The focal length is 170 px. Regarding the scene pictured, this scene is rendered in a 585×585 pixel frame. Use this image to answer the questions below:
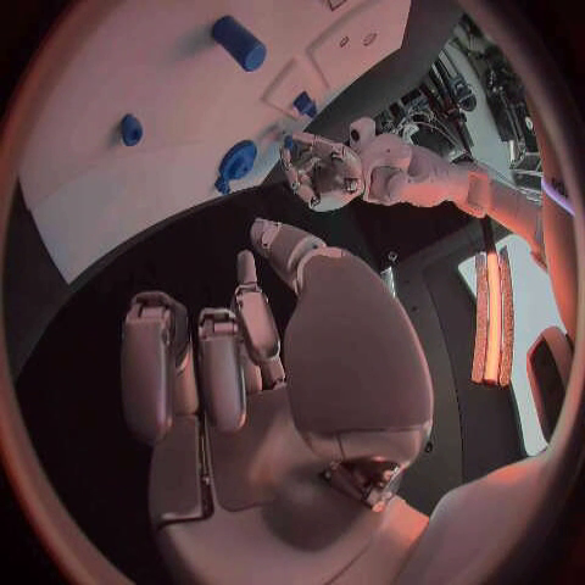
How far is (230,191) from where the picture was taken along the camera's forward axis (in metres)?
0.284
